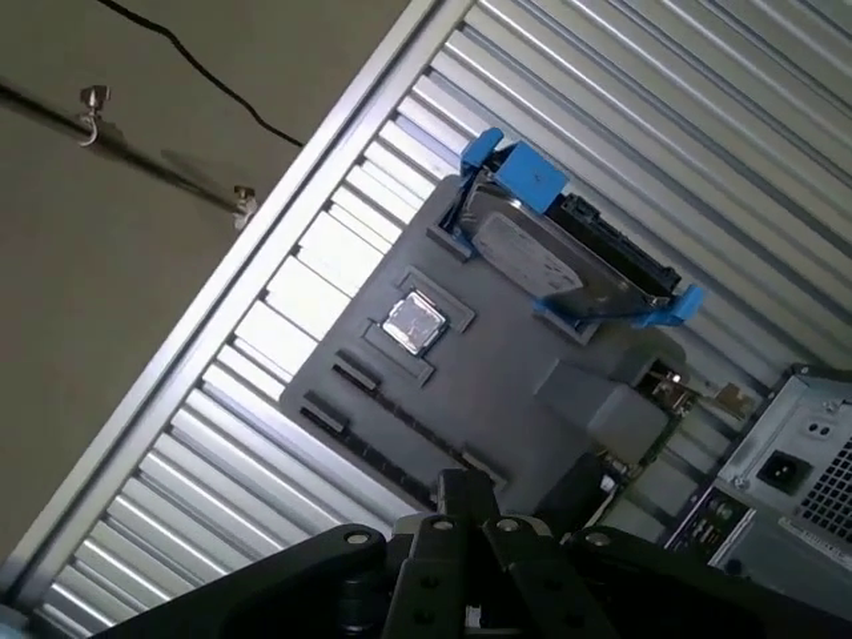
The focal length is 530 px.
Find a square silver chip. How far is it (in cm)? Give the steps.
Position in the image: (416, 322)
Edge pixels: (394, 305), (436, 340)
Span in pixels = √((436 - 394)² + (340 - 305)²) = 55 px
True span ≈ 3.7 cm
Depth = focal length × true span / span in pixels = 530 × 3.7 / 55 = 35.7 cm
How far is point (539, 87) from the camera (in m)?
0.372
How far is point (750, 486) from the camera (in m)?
0.360
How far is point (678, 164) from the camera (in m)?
0.374
